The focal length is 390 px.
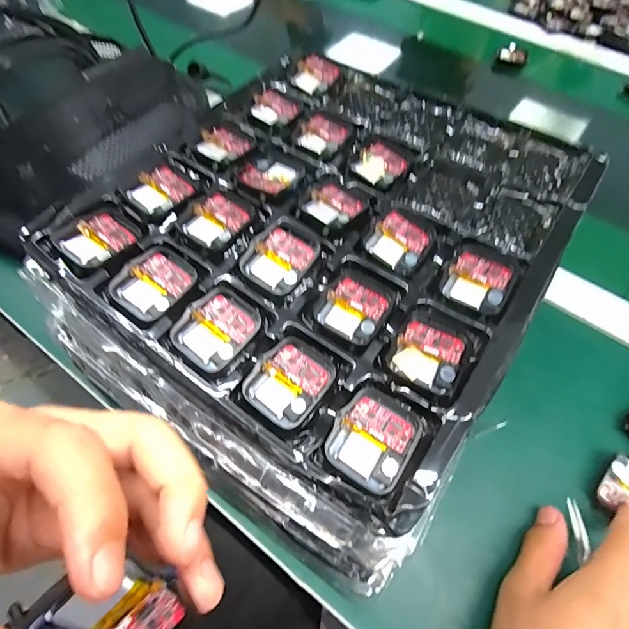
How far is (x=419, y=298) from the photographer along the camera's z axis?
0.728 ft

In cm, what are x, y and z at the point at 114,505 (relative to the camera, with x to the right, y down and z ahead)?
(-5.6, 5.4, 11.0)

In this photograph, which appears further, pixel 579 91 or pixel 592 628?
pixel 579 91

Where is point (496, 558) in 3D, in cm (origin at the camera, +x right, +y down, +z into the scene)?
(11.8, 15.8, 25.4)

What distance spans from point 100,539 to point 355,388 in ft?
0.408

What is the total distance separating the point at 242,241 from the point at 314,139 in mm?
108

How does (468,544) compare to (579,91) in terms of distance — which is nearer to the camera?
(468,544)

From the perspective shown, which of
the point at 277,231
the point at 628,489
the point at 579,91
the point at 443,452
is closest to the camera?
the point at 443,452

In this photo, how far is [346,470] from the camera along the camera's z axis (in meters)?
0.185

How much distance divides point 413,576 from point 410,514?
121 mm

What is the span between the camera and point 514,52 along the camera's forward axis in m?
0.558

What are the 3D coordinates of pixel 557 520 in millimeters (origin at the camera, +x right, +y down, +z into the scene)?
(156, 132, 251)

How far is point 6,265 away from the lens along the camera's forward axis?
384mm

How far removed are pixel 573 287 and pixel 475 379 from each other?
0.754 ft

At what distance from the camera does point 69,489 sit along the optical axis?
10.9 cm

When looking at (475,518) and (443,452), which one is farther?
(475,518)

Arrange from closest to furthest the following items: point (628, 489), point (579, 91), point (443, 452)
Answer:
point (443, 452)
point (628, 489)
point (579, 91)

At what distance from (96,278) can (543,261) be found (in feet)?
0.842

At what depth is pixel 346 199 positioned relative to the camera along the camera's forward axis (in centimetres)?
26.6

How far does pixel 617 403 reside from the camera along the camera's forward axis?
30.3cm

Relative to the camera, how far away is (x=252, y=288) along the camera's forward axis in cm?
23.0

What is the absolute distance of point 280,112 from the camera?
1.019ft

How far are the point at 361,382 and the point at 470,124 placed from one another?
230 millimetres
